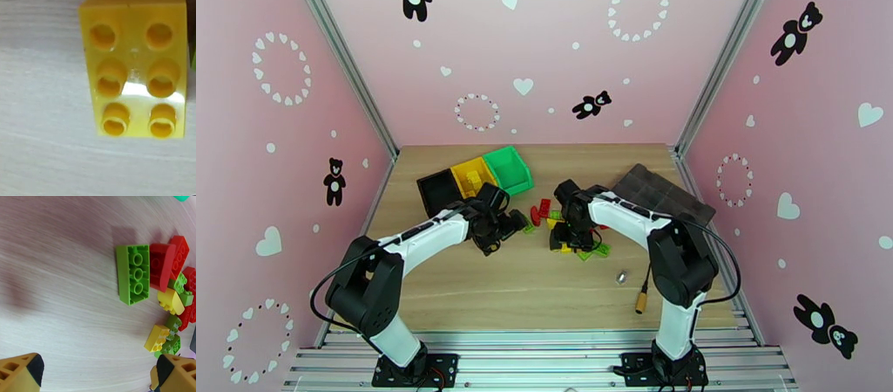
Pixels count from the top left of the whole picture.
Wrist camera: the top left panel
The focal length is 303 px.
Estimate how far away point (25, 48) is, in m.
0.120
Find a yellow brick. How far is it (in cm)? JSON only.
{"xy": [134, 62], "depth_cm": 9.0}
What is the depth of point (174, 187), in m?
0.138
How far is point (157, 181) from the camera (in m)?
0.139
